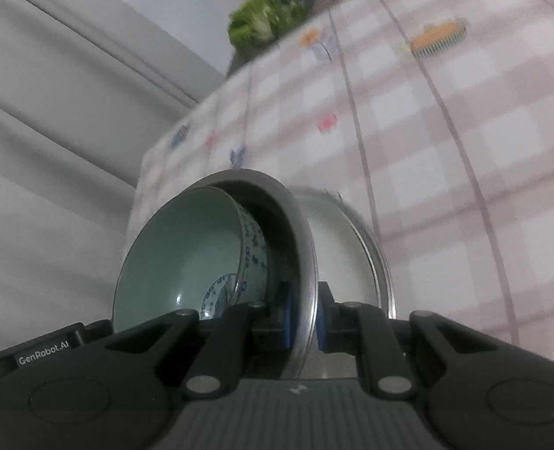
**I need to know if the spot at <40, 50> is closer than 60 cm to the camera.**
No.

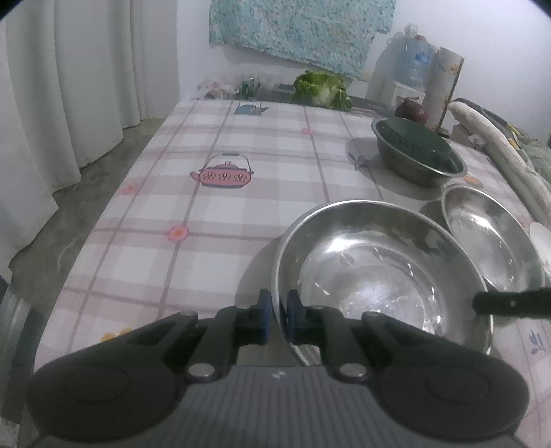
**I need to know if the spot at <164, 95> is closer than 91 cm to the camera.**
No.

